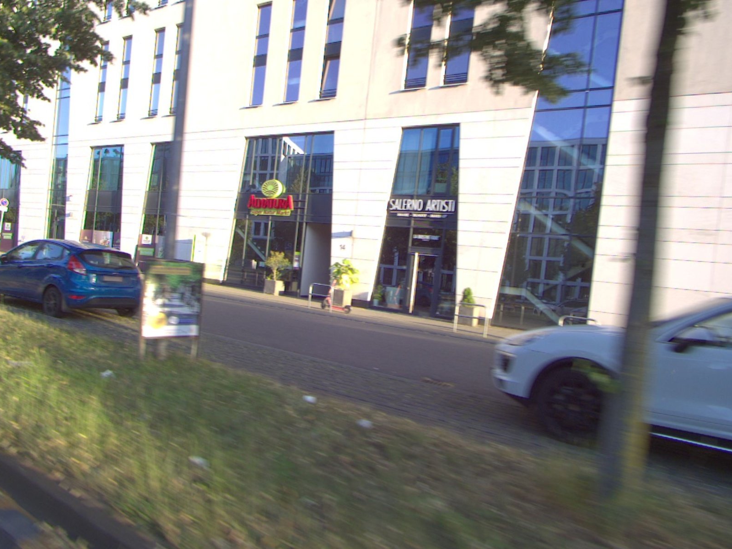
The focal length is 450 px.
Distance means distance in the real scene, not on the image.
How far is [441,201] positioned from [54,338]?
43.8ft

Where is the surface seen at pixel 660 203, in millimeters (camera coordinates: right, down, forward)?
(1679, -387, 2657)

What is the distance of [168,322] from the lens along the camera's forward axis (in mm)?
5194

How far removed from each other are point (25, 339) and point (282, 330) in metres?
5.39

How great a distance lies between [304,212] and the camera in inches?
769

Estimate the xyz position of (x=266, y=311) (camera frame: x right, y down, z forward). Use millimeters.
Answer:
(-3050, 1094, 13687)

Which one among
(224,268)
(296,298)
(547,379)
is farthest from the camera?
(224,268)

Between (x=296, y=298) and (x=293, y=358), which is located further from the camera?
(x=296, y=298)

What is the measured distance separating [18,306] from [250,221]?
599 inches

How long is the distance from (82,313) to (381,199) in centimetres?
1130

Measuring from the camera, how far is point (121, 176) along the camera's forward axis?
25.4 metres

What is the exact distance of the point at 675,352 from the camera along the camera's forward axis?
4.25m

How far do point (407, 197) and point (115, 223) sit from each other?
17841mm

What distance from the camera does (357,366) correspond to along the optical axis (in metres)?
7.52

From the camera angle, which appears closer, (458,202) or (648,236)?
(648,236)

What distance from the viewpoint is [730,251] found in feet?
42.4

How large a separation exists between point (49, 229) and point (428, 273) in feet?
79.7

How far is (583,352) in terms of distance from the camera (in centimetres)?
457

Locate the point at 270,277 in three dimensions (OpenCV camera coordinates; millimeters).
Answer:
(-4128, 110, 19303)

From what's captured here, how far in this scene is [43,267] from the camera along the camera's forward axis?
27.3 feet

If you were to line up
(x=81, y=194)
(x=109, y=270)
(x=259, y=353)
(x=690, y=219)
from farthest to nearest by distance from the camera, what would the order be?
(x=81, y=194), (x=690, y=219), (x=109, y=270), (x=259, y=353)

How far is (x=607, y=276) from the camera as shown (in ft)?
46.7

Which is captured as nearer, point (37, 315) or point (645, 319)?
point (645, 319)
